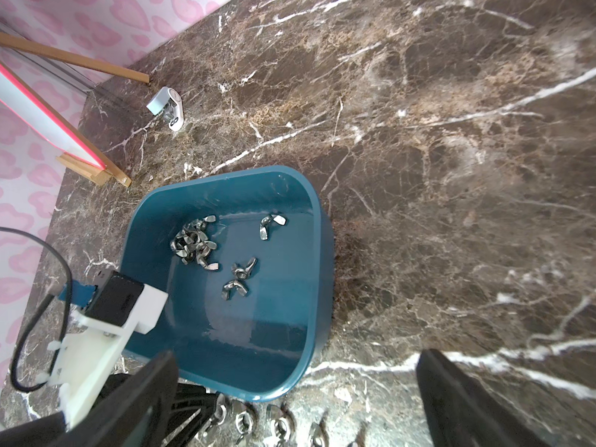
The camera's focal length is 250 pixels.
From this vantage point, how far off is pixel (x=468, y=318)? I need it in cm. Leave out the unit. 18.2
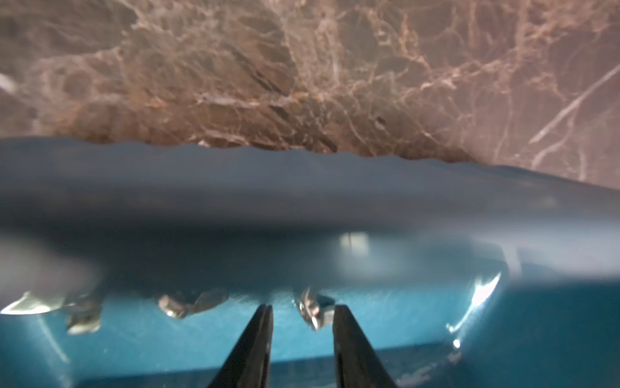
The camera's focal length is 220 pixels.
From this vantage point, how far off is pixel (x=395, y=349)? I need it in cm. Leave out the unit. 13.1
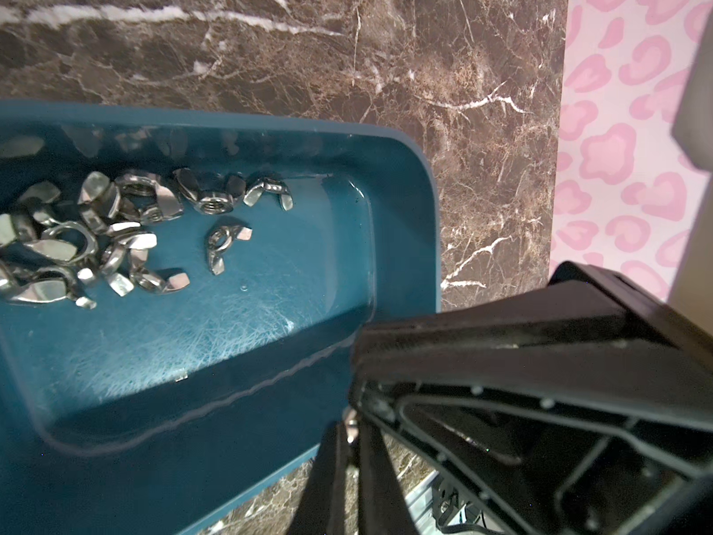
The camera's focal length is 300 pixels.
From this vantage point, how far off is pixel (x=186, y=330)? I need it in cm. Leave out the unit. 17.6
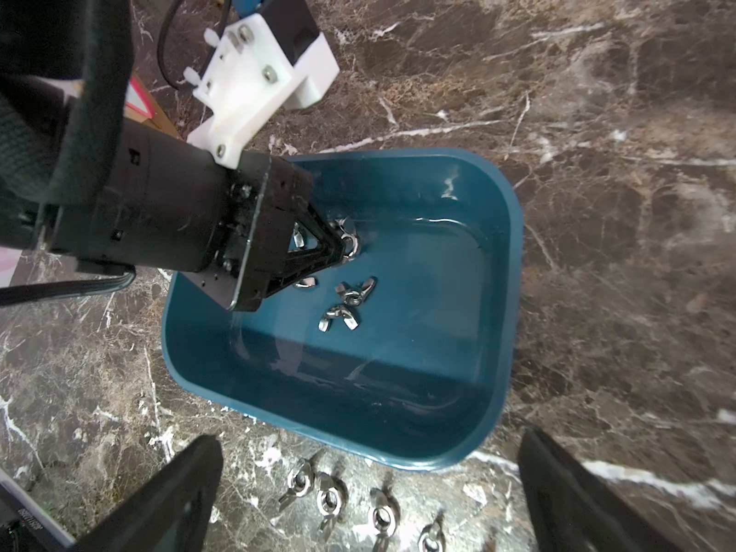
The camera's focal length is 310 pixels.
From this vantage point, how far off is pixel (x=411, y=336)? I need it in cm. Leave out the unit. 22.8
